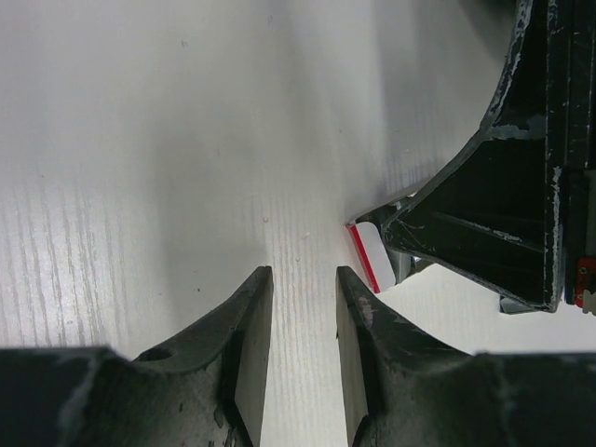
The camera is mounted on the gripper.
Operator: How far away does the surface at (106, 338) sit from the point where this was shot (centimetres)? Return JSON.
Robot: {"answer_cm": 17.1}
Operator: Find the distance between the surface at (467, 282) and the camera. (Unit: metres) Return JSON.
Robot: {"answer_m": 0.235}
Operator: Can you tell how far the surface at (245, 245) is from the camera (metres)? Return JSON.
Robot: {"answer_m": 0.190}
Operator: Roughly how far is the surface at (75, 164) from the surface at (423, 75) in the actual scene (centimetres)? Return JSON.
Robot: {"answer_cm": 18.1}
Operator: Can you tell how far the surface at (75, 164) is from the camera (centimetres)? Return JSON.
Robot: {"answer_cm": 16.7}
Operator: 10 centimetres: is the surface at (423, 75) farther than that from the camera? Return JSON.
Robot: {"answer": true}
